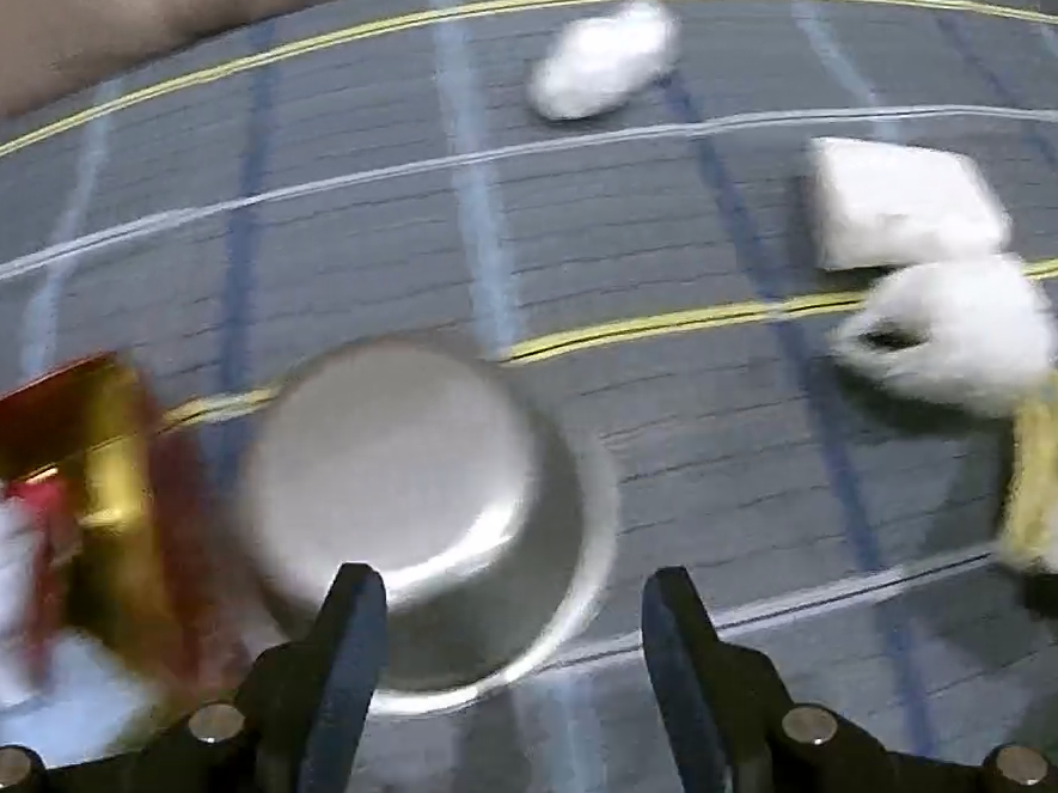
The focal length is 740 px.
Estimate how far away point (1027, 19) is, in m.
0.370
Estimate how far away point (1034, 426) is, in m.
0.194
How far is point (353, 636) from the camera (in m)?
0.100
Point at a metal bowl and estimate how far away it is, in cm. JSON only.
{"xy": [407, 458], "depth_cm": 19.5}
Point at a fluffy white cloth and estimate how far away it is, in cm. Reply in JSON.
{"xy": [885, 205], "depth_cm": 25.1}
